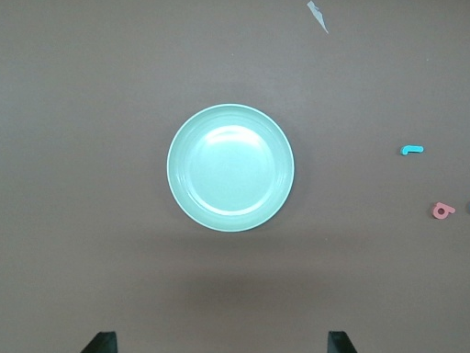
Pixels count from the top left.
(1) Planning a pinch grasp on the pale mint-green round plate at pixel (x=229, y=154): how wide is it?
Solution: Approximately 19.6 cm.
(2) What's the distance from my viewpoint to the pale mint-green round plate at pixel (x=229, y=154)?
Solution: Approximately 57.1 cm.
